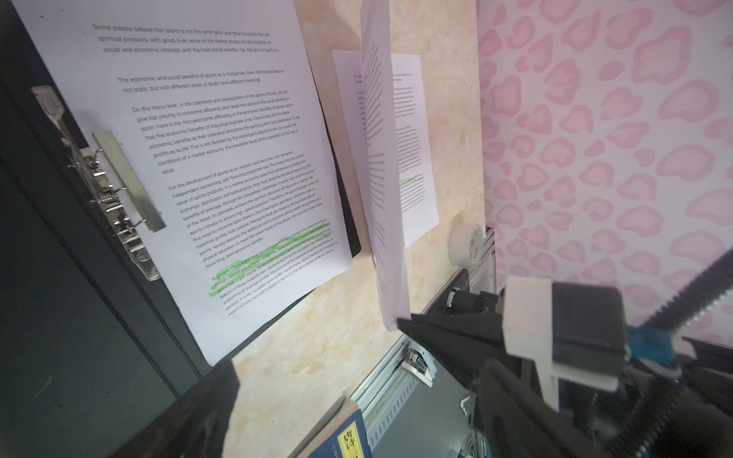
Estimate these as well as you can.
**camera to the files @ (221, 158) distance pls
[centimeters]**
24.1 centimeters

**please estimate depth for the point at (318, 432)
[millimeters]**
356 millimeters

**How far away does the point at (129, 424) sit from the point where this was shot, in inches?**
8.1 inches

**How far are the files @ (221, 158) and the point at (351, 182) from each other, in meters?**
0.170 meters

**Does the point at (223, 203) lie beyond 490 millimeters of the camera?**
No

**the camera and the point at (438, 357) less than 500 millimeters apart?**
Yes

